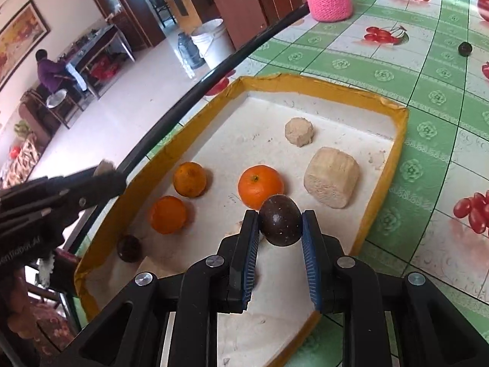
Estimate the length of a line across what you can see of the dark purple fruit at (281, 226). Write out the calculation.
Physical size ≈ 2.9 cm
Edges: (278, 194), (283, 247)
Size in the image = √((283 − 278)² + (247 − 194)²) = 53 px
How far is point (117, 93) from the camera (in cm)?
242.0
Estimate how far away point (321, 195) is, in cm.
16.8
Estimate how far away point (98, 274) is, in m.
0.169
